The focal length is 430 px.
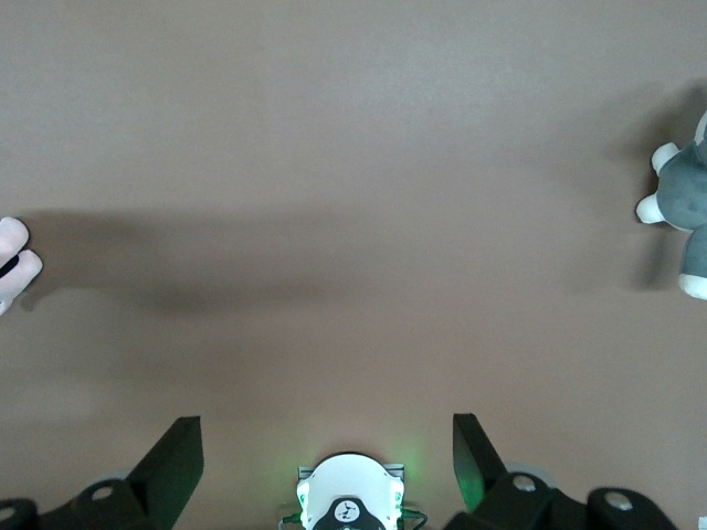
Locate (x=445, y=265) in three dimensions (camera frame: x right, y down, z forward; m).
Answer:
(0.134, -0.002, 0.643)

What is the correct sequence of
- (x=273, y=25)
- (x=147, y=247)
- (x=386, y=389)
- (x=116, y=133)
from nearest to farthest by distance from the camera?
(x=273, y=25), (x=116, y=133), (x=147, y=247), (x=386, y=389)

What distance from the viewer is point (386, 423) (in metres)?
0.72

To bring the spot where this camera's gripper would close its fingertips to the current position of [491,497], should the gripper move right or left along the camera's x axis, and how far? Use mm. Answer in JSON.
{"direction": "right", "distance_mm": 43}

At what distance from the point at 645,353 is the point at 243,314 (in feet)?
2.11

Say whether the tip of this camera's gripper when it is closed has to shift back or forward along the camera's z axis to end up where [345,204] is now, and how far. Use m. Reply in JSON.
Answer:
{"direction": "forward", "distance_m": 0.454}

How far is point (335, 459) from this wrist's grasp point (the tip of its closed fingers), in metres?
0.63

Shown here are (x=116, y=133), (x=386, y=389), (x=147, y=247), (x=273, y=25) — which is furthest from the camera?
(x=386, y=389)

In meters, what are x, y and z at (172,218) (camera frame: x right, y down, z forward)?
(-0.269, -0.072, 0.626)

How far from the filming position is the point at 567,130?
585 mm

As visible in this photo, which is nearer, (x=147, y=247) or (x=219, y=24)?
(x=219, y=24)

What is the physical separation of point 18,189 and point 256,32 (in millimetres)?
416

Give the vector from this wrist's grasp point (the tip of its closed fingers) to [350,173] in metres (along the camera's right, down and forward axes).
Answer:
(0.003, -0.191, 0.442)

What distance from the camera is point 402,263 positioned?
2.107ft

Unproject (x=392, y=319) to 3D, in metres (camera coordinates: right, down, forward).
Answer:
(0.057, 0.083, 0.669)

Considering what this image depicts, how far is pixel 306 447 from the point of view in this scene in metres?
0.74

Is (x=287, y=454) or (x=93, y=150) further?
(x=287, y=454)

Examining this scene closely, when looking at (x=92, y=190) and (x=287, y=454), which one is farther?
(x=287, y=454)

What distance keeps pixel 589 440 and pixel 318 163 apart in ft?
2.12

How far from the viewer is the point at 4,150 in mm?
601

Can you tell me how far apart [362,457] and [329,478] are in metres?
0.07

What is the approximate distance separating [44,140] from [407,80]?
0.51 meters

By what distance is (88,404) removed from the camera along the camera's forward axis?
720 millimetres

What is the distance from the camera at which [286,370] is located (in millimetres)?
696

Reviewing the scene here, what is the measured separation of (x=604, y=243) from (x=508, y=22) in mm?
339

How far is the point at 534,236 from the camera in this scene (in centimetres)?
62.8

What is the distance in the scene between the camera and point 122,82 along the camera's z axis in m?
0.57
